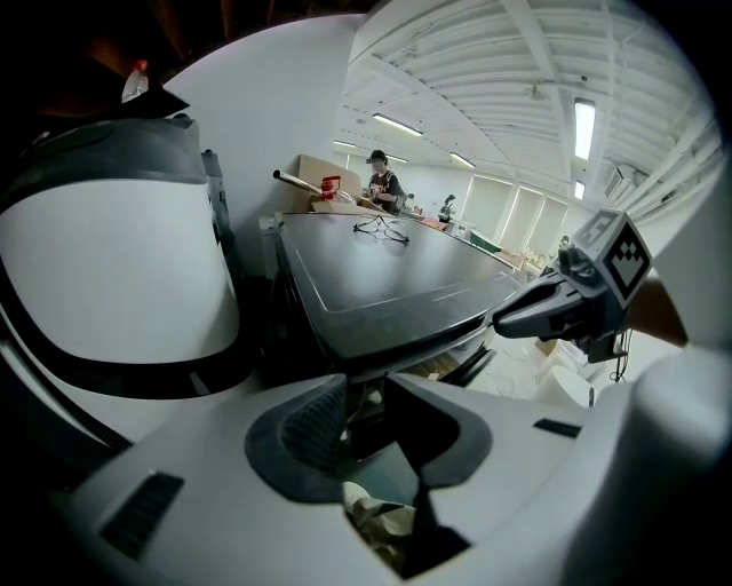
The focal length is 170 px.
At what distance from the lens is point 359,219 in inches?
21.18

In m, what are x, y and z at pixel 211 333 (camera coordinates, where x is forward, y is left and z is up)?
(0.223, 0.255, -0.071)

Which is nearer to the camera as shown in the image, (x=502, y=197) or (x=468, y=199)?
(x=502, y=197)

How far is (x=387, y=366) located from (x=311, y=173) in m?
1.46

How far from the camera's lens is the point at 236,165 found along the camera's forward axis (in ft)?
2.86

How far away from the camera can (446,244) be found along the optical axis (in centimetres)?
48.4

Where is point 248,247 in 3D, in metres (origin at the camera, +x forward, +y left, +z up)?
(1.248, 0.971, 0.357)

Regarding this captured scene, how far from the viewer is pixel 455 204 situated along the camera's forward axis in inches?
216.46

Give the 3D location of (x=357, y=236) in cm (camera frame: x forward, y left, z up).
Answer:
(37.8, 1.9, 12.3)

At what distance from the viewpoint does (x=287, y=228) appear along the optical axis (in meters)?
0.35

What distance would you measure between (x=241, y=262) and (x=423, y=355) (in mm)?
1593

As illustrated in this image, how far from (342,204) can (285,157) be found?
0.80 meters

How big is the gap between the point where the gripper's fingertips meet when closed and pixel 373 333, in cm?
3.9

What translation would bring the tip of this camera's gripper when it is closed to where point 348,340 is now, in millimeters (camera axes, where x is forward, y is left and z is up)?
(25, 22, 14)

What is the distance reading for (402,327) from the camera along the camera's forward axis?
0.16 m

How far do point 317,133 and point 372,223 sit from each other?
4.089 feet

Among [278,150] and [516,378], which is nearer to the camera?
[278,150]

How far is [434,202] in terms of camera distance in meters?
5.82

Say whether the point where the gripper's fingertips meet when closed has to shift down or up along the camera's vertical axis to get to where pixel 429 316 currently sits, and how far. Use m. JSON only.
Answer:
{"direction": "up", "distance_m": 0.026}

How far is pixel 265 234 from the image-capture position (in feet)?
2.87

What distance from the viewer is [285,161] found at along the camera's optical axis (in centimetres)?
106.0

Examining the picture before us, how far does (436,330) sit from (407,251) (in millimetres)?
228

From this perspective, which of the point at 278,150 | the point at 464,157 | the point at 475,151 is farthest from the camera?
the point at 464,157

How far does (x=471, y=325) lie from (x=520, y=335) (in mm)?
59

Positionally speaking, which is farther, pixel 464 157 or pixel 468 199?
pixel 468 199

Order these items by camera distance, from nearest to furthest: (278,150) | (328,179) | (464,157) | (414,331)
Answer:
(414,331) → (328,179) → (278,150) → (464,157)

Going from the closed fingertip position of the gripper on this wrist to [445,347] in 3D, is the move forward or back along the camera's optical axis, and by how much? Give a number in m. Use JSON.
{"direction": "forward", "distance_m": 0.069}
